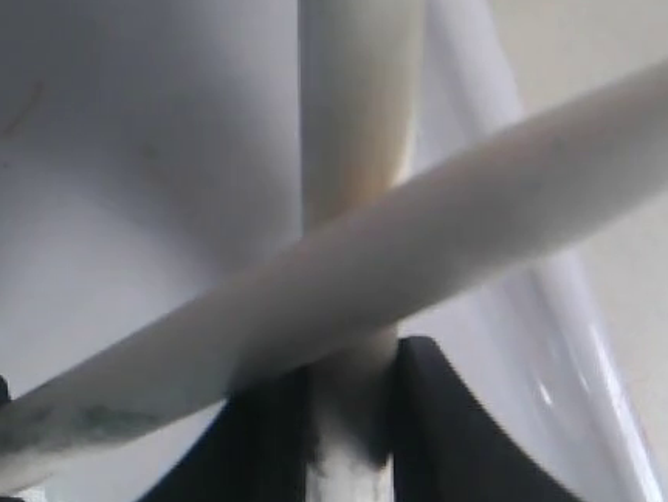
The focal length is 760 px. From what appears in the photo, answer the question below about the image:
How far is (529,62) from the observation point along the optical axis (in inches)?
5.02

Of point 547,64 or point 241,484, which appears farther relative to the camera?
point 547,64

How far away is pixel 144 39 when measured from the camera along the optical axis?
0.129 m

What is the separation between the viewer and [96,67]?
132mm

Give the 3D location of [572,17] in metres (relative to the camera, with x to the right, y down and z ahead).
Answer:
(0.040, -0.039, 0.125)

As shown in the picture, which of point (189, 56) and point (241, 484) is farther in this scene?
point (189, 56)

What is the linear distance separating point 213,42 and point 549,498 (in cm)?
8.9

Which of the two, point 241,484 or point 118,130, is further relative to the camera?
point 118,130

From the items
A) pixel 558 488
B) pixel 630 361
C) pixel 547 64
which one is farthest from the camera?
pixel 630 361

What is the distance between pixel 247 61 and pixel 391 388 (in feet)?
0.198

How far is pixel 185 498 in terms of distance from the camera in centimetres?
7.7

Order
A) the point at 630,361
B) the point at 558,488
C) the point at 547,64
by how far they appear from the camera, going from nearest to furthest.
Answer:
the point at 558,488
the point at 547,64
the point at 630,361

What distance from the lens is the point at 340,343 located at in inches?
4.03

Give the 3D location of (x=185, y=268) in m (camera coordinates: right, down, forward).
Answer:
(-0.029, 0.003, 0.150)

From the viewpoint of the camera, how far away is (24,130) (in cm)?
13.9

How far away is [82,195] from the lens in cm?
14.4

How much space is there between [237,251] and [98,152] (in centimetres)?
3.2

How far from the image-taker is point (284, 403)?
0.097 metres

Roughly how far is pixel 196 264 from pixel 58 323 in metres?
0.032

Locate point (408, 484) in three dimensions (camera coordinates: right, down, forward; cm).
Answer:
(1.0, 3.0, 10.2)

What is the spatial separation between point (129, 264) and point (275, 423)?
7.0 centimetres

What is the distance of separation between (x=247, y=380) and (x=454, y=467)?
0.111 ft

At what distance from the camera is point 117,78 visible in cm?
13.3
